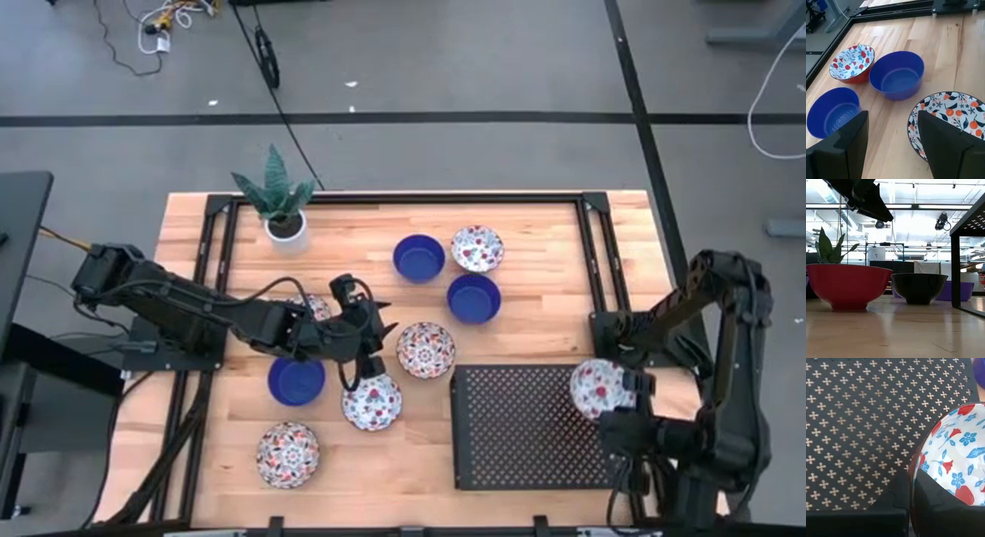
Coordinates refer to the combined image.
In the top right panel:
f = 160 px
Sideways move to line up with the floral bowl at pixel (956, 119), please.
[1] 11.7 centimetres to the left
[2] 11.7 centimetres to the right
[2]
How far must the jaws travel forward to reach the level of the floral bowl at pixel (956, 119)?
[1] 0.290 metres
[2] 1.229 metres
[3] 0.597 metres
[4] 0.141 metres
[4]
